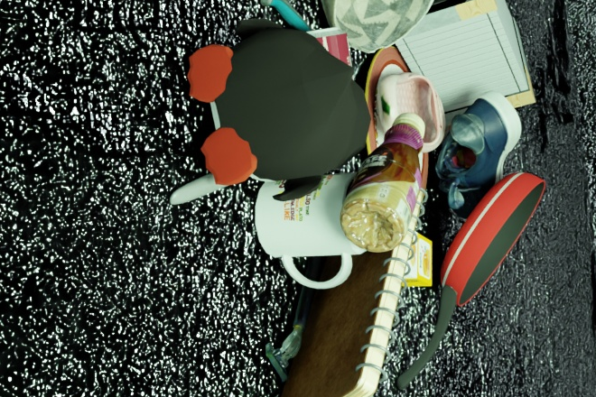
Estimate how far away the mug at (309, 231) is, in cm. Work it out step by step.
Edges: (328, 175), (328, 289)
True span across the view ~ 10.7 cm
Span in the image = 289 - 175 = 114 px
Focal length ~ 830 px
Depth = focal length * true span / span in the image = 830 * 10.7 / 114 = 77.9 cm
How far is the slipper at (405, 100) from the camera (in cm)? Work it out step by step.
Edges: (422, 75), (422, 152)
True span across the view ~ 9.9 cm
Span in the image = 152 - 75 = 77 px
Depth = focal length * true span / span in the image = 830 * 9.9 / 77 = 106.7 cm
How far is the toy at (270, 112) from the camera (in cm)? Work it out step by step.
Edges: (190, 94), (364, 94)
True span across the view ~ 15.5 cm
Span in the image = 364 - 190 = 174 px
Depth = focal length * true span / span in the image = 830 * 15.5 / 174 = 73.9 cm
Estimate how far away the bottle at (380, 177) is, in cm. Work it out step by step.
Edges: (413, 113), (367, 251)
True span across the view ~ 13.4 cm
Span in the image = sqrt((413 - 367)**2 + (251 - 113)**2) = 145 px
Depth = focal length * true span / span in the image = 830 * 13.4 / 145 = 76.7 cm
